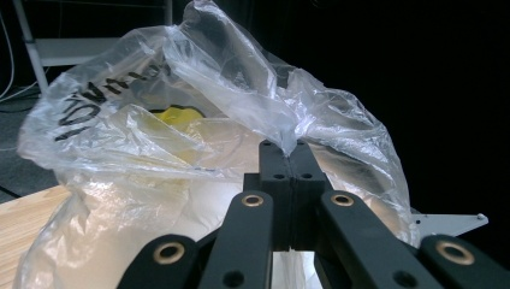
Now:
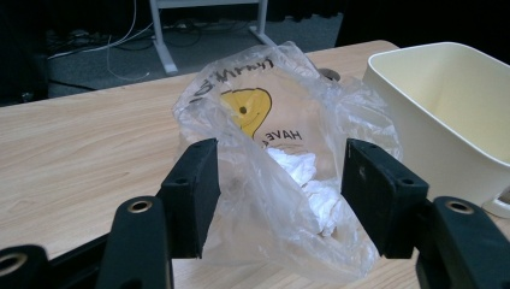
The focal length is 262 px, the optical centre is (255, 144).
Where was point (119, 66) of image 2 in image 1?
out of view
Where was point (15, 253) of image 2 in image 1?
on the gripper
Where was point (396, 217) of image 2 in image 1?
on the gripper
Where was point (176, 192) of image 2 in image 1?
on the gripper
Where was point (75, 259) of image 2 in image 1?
on the gripper
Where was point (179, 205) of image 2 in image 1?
on the gripper
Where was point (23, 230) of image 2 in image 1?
out of view
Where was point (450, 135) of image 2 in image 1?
out of view
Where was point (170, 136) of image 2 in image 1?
out of view
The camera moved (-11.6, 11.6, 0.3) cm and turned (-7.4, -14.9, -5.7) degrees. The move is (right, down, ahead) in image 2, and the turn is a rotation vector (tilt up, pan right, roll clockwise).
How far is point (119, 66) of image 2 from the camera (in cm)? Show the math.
In image 1: out of view, so can't triangulate
Depth by eye ≈ 156.2 cm
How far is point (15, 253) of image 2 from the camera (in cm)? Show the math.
In image 1: it moves with the camera, so can't triangulate
Depth by eye ≈ 5.3 cm
